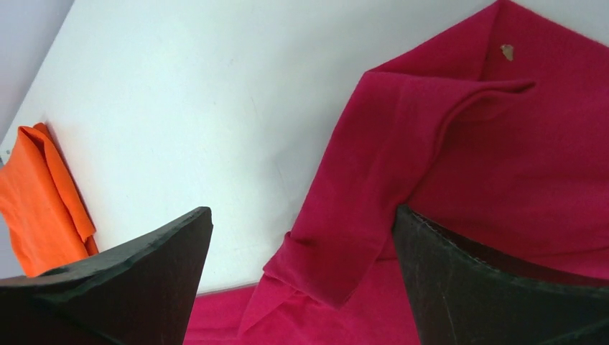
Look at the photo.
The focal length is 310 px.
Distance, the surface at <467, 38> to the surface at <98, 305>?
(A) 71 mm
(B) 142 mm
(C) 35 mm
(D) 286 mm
B
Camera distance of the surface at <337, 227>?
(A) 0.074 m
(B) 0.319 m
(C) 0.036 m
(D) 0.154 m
D
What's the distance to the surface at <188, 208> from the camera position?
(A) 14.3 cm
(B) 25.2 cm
B
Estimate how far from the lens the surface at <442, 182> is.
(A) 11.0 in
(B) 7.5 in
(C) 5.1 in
C
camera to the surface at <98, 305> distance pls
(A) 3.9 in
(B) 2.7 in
B
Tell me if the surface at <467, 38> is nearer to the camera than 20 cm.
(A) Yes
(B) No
A
